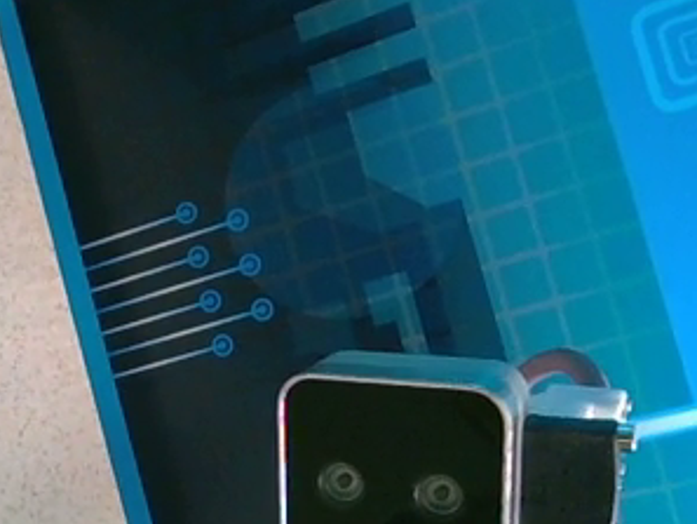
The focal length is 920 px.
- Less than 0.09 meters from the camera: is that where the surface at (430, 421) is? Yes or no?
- no
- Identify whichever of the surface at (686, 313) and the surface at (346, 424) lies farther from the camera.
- the surface at (686, 313)
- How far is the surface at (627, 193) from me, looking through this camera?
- about 0.686 meters
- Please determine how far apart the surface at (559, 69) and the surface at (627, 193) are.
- about 0.101 meters
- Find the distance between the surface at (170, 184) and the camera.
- about 0.740 meters
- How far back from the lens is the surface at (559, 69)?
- about 0.699 meters
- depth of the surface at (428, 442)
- about 0.163 meters
